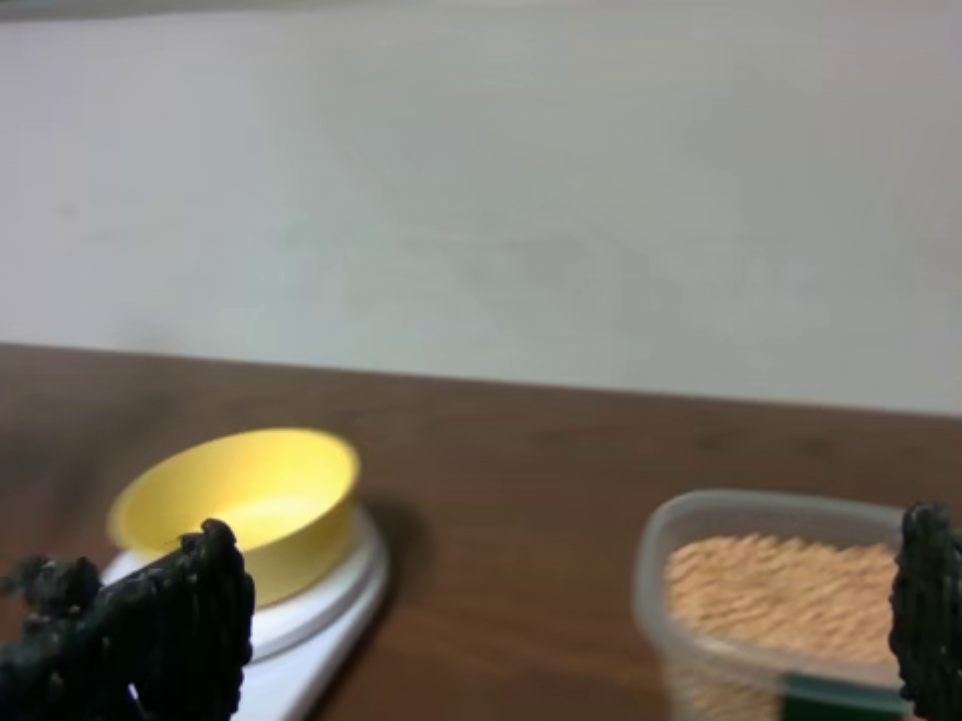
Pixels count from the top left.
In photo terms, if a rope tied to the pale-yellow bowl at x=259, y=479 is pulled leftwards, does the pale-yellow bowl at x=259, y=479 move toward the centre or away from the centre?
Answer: away from the centre
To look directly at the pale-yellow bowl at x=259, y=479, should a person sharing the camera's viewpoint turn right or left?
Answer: left
